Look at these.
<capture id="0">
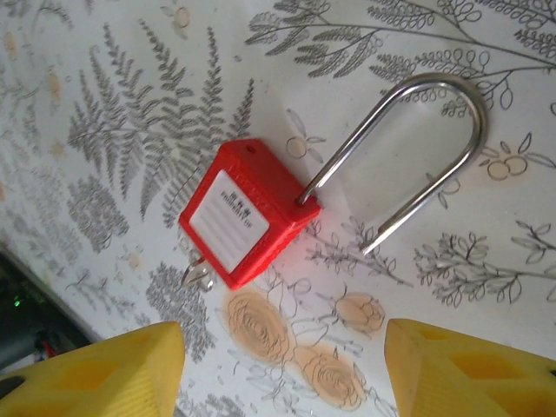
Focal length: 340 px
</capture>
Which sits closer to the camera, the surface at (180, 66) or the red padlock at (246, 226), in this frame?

red padlock at (246, 226)

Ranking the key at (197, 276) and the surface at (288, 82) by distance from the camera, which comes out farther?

key at (197, 276)

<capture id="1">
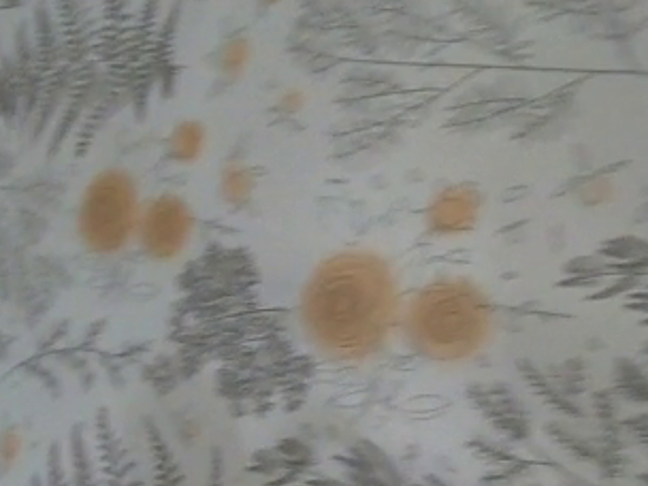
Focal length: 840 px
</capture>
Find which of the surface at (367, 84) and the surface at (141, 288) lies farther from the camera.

surface at (141, 288)

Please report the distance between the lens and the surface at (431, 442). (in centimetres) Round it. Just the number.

28

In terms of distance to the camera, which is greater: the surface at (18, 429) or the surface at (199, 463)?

surface at (18, 429)

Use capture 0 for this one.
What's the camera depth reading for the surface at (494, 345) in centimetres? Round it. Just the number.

7

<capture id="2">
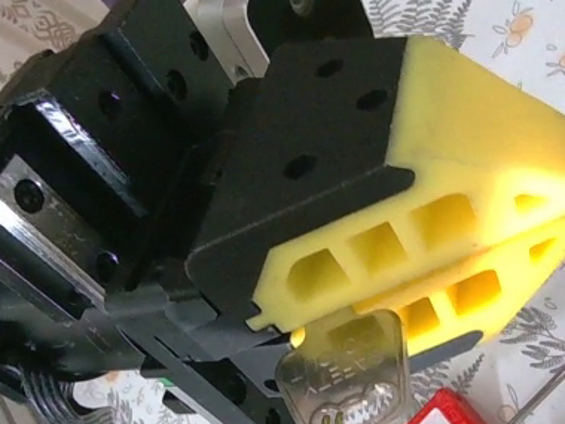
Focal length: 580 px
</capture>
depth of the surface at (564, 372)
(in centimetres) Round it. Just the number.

24

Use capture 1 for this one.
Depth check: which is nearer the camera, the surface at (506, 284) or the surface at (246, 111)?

surface at (506, 284)

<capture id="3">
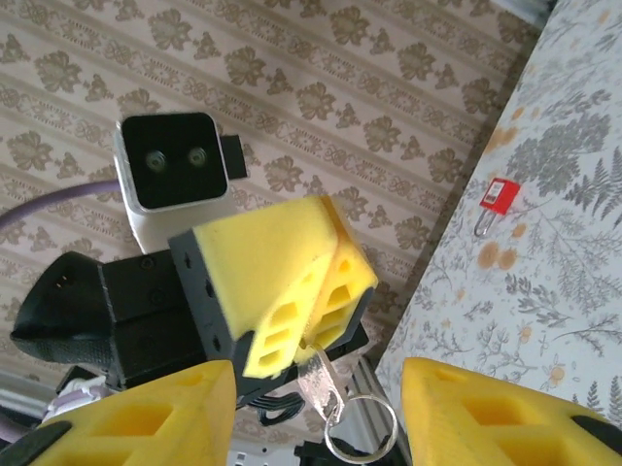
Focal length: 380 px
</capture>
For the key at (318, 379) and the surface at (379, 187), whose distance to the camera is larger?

surface at (379, 187)

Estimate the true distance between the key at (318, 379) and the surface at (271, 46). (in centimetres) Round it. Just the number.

65

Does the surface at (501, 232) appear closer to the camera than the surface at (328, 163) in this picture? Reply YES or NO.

YES.

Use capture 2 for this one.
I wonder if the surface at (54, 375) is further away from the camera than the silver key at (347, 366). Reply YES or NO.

YES.

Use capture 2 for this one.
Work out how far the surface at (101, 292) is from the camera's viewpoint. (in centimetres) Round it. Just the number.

11

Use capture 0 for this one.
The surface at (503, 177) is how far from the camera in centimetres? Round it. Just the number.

9

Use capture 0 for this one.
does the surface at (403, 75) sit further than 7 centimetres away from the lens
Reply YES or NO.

YES.

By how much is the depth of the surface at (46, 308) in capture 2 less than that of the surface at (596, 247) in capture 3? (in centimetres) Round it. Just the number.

25

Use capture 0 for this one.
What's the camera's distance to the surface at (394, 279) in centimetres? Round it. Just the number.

11

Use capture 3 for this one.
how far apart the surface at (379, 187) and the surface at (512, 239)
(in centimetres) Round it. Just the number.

28

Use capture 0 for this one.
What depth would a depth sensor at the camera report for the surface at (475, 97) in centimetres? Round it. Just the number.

9

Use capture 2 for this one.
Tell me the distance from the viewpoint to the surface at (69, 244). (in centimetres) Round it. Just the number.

11

